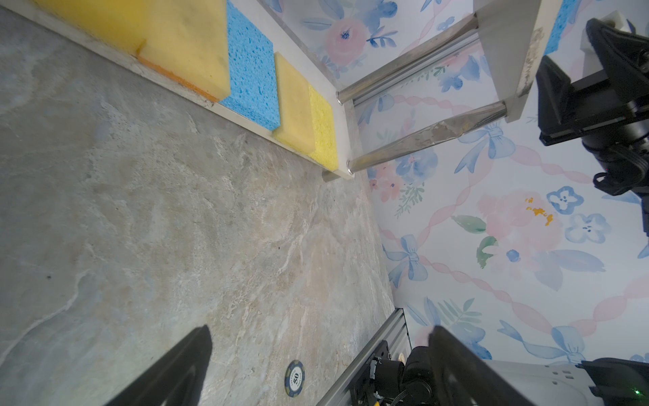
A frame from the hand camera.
The TCP reaches the poker chip after a tool-frame translation of 33 mm to the left, 255 mm down and 125 mm forward.
Measured along the approach axis, the fingertips are short of the orange underside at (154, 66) by 153 mm.
The three-part move needed to put the fingertips on the yellow sponge at (294, 133) is 30 mm to the left, 36 mm up and 252 mm forward.
The orange underside lies to the gripper's left.
In my own camera frame, to point at the orange underside I have to go up.
